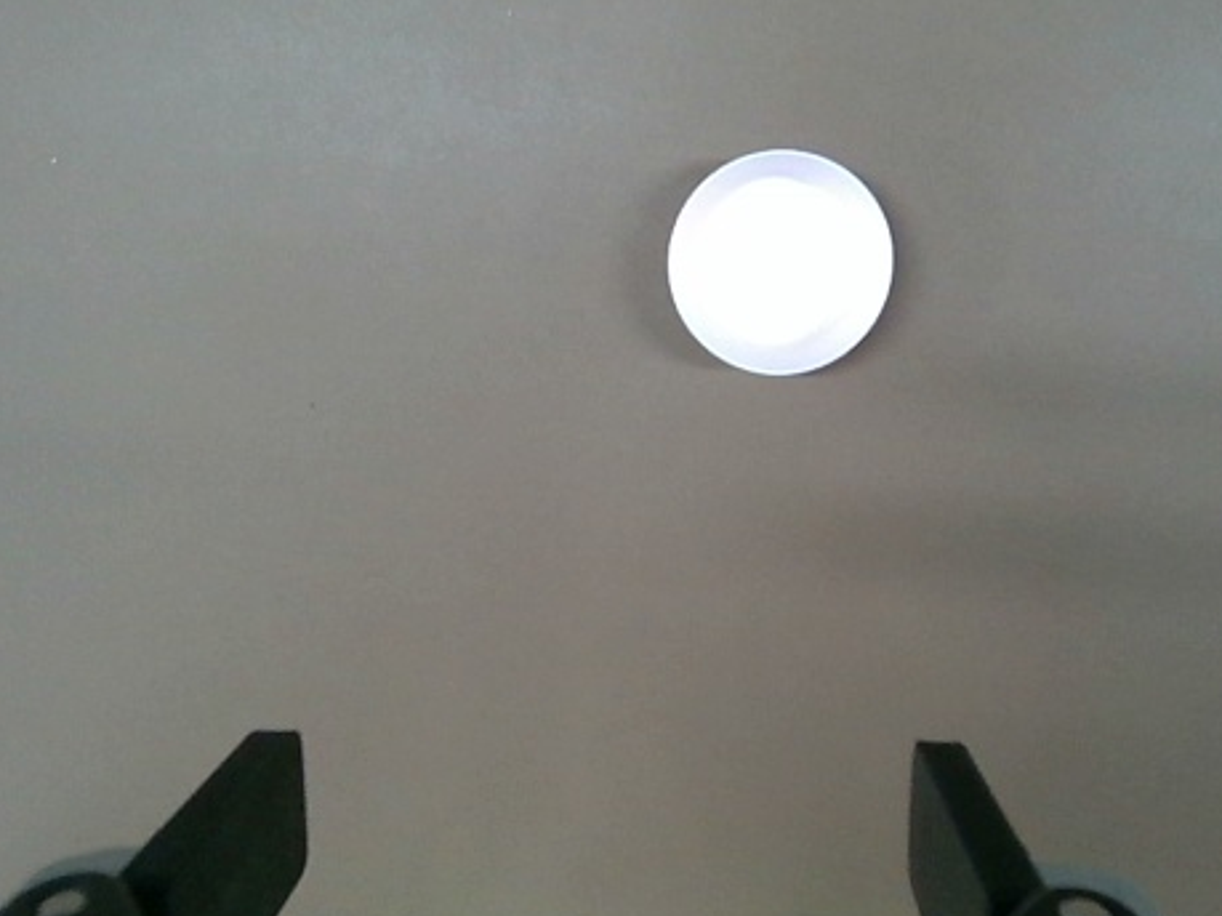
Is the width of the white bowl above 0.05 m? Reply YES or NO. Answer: YES.
